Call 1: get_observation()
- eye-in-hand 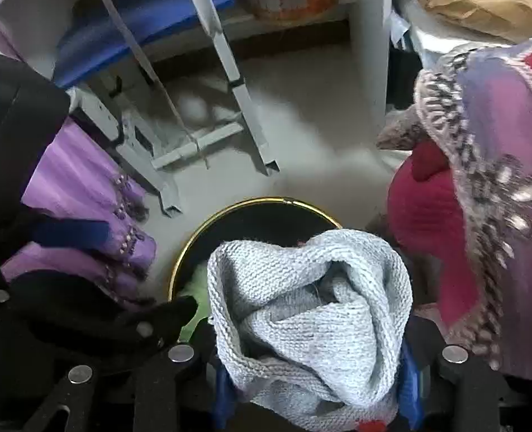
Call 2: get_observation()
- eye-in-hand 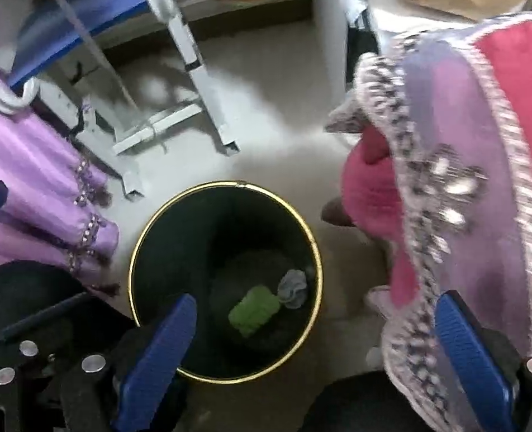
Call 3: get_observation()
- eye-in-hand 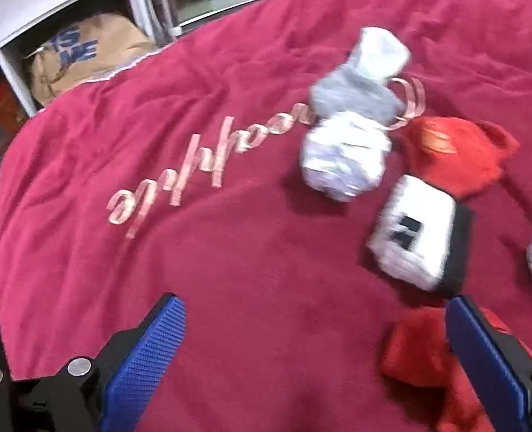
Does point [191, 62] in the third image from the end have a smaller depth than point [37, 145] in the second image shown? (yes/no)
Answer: No.
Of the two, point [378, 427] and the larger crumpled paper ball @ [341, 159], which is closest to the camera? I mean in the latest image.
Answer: Point [378, 427].
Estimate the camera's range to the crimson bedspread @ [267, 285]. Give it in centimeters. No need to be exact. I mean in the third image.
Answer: 21 centimeters.
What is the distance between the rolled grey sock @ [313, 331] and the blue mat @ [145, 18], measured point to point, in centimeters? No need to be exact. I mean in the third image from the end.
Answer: 53 centimeters.
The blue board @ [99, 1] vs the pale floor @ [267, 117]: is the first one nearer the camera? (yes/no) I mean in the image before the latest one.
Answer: Yes.
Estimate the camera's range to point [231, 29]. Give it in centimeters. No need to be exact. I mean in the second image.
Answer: 85 centimeters.
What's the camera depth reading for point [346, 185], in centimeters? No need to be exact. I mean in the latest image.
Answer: 21 centimeters.
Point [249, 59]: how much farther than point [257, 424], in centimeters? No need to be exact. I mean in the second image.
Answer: 28 centimeters.
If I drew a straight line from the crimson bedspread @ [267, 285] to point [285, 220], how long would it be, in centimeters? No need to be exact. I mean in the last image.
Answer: 5 centimeters.
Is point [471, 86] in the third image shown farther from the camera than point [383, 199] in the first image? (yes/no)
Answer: No.
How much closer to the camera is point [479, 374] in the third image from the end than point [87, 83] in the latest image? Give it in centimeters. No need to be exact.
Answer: 31 centimeters.
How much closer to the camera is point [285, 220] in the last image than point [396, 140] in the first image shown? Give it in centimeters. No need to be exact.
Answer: 6 centimeters.
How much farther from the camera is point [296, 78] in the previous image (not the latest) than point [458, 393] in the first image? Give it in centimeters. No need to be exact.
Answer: 70 centimeters.
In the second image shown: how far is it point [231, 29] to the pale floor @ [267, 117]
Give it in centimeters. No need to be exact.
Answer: 34 centimeters.
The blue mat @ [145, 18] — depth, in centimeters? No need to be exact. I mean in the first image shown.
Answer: 45 centimeters.
